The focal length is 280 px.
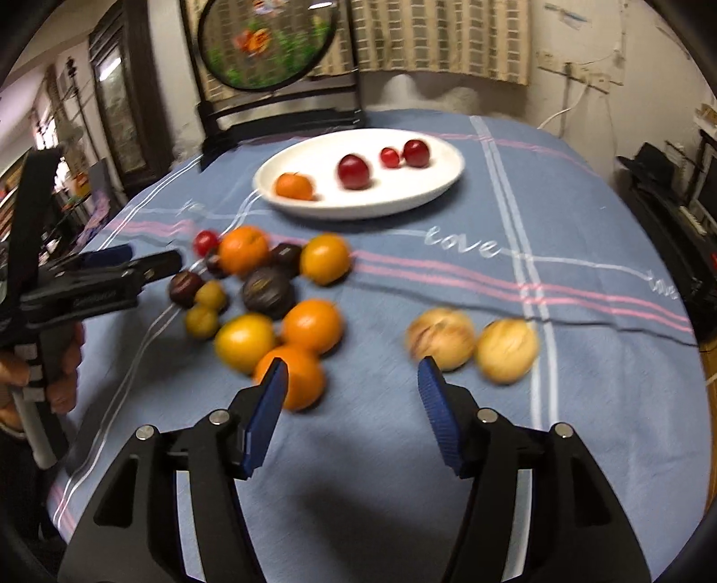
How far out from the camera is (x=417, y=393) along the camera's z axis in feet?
0.49

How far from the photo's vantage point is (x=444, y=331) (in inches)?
5.66

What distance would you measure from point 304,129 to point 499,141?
1.197 ft

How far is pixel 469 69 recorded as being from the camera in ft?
2.00

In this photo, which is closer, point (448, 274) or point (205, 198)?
point (448, 274)

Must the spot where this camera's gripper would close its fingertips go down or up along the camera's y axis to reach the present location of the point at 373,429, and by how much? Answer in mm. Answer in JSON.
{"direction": "down", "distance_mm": 39}

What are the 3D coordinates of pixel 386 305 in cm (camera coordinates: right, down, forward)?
(2.3, 0.9, 19.6)

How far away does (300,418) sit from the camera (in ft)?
0.48

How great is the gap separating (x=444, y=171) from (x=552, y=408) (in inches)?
11.03

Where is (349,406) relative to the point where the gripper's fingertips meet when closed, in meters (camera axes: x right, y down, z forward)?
(-0.004, 0.029, 0.021)

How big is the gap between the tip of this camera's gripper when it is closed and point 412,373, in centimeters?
4.7

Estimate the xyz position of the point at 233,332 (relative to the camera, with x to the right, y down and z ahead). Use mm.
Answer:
(-74, 24, 155)

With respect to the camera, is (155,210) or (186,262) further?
(155,210)

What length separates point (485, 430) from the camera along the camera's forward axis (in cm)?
6.7

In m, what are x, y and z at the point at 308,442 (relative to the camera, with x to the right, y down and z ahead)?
(-0.026, 0.084, 0.136)

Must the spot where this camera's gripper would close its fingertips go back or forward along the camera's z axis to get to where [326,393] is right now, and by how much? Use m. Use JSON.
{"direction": "forward", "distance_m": 0.028}

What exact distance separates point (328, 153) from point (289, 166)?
0.216ft

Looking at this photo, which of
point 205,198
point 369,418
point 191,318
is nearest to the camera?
point 369,418

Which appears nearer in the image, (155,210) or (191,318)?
(191,318)

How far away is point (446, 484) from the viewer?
112mm

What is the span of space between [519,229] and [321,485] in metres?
0.27

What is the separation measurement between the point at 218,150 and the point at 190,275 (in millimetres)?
452

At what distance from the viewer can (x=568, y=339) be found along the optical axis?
0.15 meters

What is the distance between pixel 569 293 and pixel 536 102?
103.8 centimetres

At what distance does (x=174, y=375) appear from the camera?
0.17 metres

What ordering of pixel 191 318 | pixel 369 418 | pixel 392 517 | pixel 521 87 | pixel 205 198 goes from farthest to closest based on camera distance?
pixel 521 87, pixel 205 198, pixel 191 318, pixel 369 418, pixel 392 517

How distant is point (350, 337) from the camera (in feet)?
0.60
